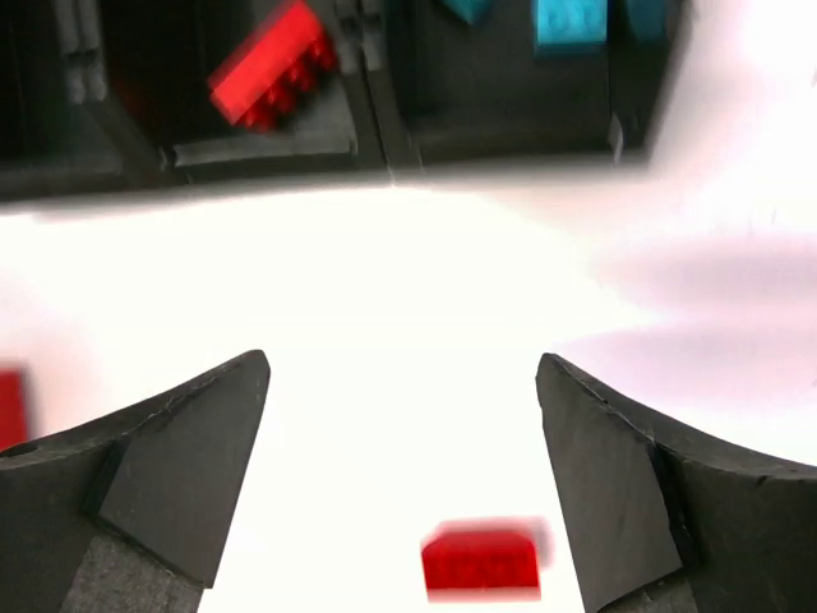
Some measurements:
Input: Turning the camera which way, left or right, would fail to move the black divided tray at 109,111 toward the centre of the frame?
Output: right
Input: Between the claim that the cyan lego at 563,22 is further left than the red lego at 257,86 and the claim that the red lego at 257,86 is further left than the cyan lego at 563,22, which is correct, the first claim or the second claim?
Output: the second claim
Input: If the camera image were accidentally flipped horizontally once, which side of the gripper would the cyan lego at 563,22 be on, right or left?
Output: left
